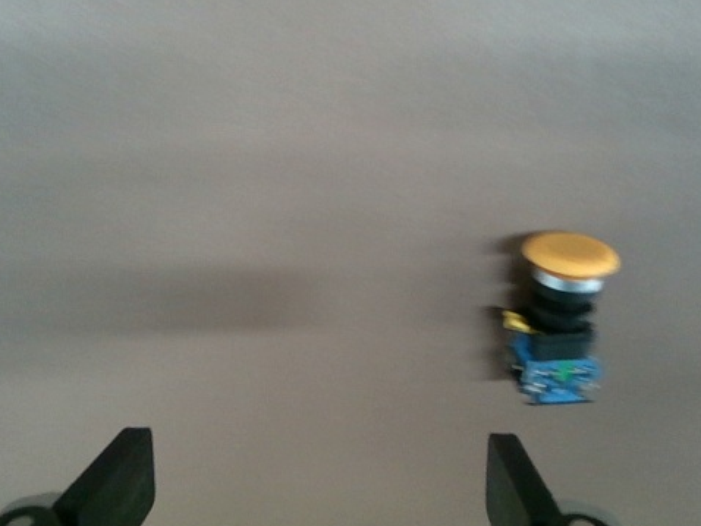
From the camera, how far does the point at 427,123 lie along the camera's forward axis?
24.5cm

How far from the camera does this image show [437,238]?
26.5cm

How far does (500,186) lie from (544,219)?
0.091ft

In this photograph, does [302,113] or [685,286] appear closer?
[302,113]

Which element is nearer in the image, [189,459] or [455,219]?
[455,219]

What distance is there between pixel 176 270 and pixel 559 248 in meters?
0.173

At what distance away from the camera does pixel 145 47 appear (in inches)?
8.91

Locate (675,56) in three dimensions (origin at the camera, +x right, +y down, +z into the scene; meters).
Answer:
(0.141, -0.090, 0.242)

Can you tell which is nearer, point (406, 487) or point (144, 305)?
point (144, 305)

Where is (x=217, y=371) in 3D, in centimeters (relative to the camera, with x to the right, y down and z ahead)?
(-6.5, 5.3, 28.2)

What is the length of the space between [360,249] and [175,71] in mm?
110

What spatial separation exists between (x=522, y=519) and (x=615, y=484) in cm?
25.1

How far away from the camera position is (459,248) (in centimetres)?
26.7

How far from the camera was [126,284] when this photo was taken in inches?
10.34

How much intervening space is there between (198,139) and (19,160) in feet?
0.249

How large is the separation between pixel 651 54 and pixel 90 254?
263 mm

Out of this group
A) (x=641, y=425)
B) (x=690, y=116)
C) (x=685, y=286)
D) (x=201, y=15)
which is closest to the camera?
(x=201, y=15)

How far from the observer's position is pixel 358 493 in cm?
31.6

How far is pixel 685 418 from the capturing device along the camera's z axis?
314 millimetres

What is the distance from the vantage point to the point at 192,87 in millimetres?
233

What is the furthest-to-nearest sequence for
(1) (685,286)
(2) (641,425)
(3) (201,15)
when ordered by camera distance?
(2) (641,425) > (1) (685,286) > (3) (201,15)

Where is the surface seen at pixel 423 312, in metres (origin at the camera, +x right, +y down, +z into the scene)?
(0.035, 0.024, 0.279)

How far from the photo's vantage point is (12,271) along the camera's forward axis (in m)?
0.257
